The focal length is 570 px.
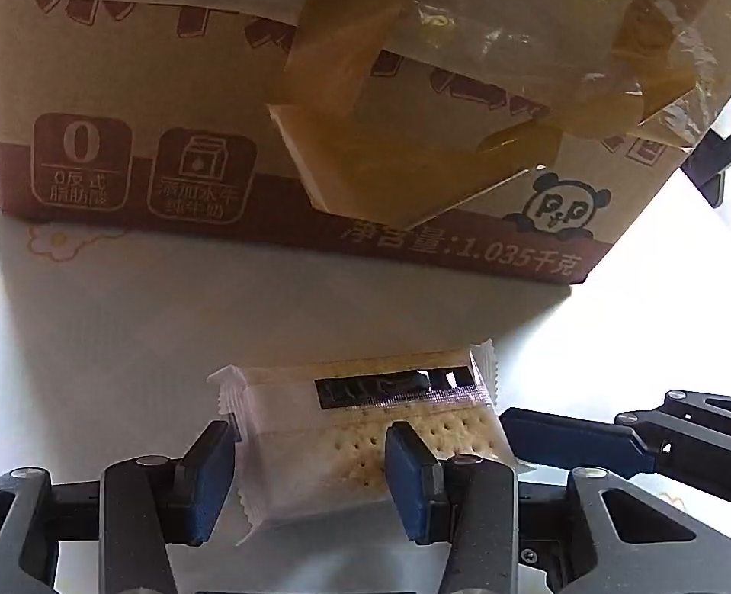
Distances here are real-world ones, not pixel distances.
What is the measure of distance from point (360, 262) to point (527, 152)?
0.077 m

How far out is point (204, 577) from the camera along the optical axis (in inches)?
4.76

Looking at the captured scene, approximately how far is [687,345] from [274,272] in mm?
226

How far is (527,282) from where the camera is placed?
0.835 ft

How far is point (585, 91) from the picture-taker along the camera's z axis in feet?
0.614

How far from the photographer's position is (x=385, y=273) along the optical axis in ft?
0.725

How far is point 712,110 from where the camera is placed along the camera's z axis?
20.7cm

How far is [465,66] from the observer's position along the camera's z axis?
169 millimetres

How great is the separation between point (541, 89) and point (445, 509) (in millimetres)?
145

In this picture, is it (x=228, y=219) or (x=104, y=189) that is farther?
(x=228, y=219)

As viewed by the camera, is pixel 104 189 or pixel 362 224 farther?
pixel 362 224

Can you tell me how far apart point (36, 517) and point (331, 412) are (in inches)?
3.31

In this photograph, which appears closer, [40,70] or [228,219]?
[40,70]

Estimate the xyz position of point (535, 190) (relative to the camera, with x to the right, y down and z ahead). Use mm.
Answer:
(69, -43, 221)

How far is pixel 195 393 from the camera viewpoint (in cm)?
15.3

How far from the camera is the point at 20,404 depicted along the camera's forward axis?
128mm

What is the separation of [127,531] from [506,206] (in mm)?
189

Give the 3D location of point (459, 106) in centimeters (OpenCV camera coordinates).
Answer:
(3.2, -6.4, 18.4)

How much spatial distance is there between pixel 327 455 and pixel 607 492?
0.240ft

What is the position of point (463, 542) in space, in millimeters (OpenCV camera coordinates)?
(15, 35, 76)

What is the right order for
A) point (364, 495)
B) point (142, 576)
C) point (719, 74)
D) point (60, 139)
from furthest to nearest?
point (719, 74) → point (60, 139) → point (364, 495) → point (142, 576)

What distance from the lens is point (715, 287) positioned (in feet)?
1.126

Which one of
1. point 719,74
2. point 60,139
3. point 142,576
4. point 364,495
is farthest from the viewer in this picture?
point 719,74
